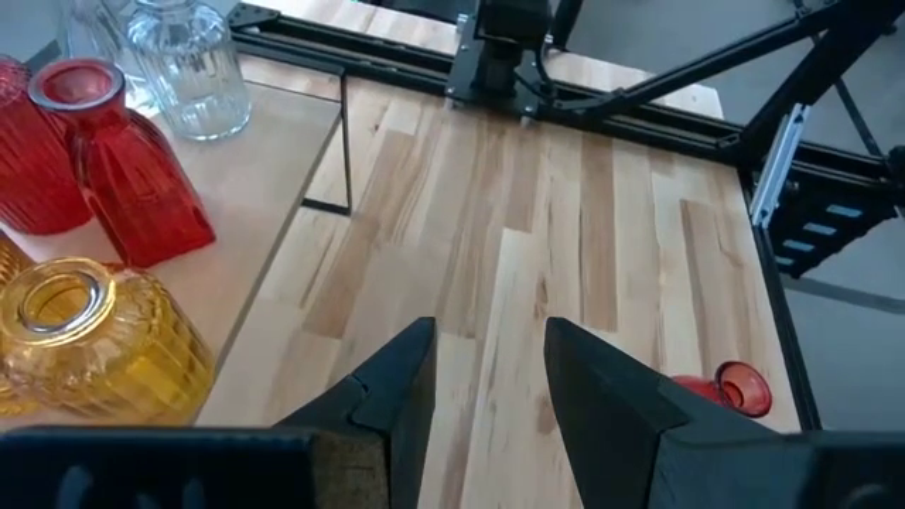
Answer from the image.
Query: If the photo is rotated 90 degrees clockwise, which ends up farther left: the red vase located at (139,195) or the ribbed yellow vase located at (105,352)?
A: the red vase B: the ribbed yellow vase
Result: B
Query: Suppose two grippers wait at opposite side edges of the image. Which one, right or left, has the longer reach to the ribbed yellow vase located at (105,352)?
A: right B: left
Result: A
